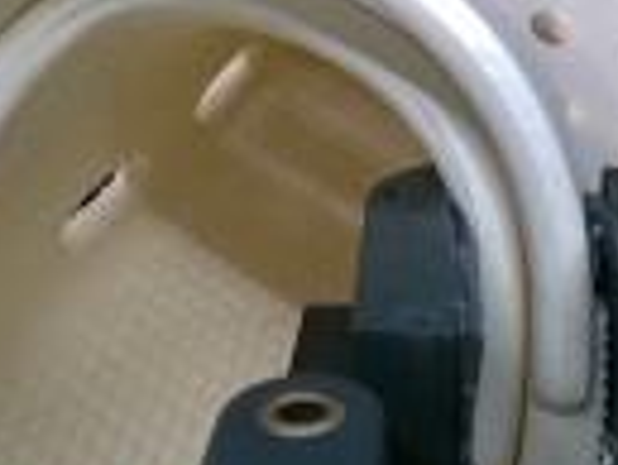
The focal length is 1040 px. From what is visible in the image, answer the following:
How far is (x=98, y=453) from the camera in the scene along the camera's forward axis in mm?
179

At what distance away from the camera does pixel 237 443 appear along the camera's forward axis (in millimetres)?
71

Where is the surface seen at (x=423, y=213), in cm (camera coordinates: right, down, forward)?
(1.1, -0.2, 9.8)

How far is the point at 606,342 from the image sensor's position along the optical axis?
3.70 inches

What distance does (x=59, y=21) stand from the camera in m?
0.116

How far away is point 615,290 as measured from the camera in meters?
0.091

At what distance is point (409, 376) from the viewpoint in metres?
0.079

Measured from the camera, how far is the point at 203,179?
0.635 ft

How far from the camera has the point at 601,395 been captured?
0.094m

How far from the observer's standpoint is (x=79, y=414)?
7.18 inches
